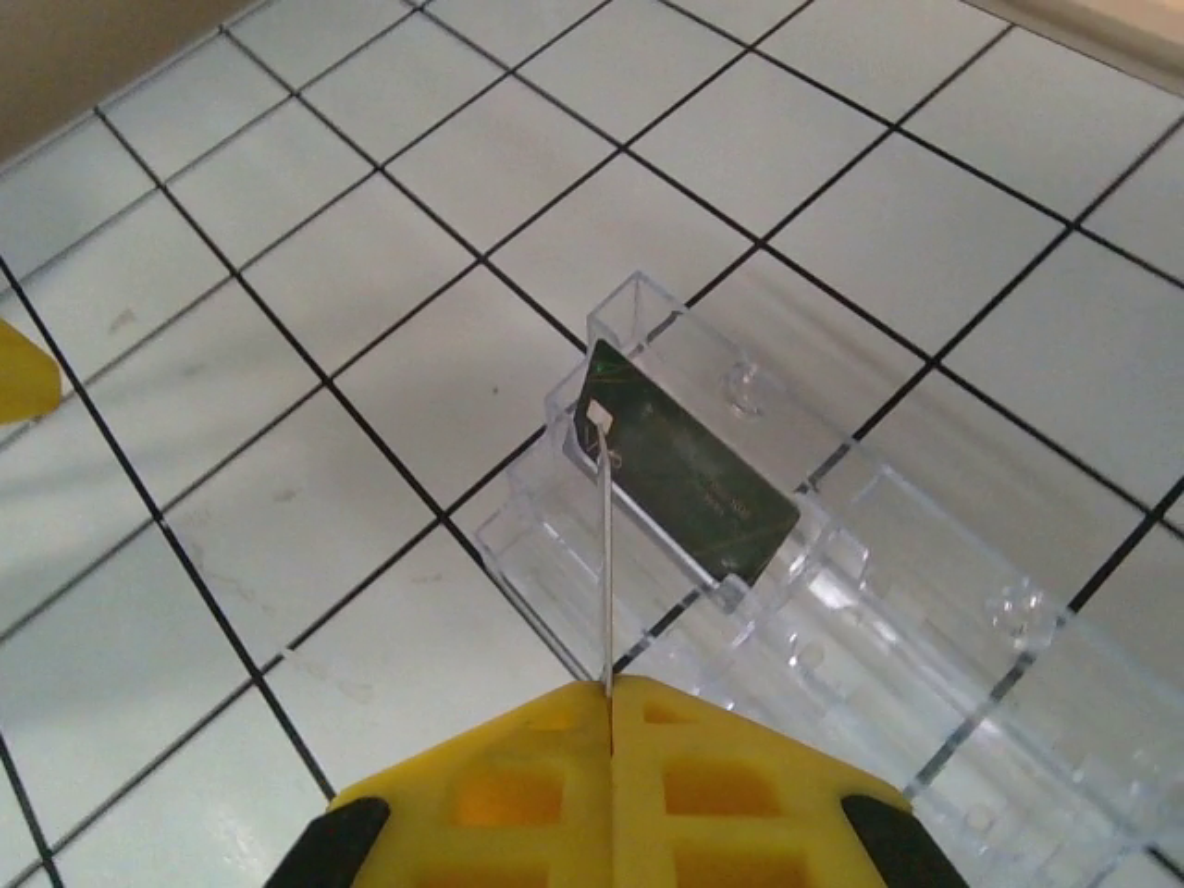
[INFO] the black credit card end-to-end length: 83 millimetres
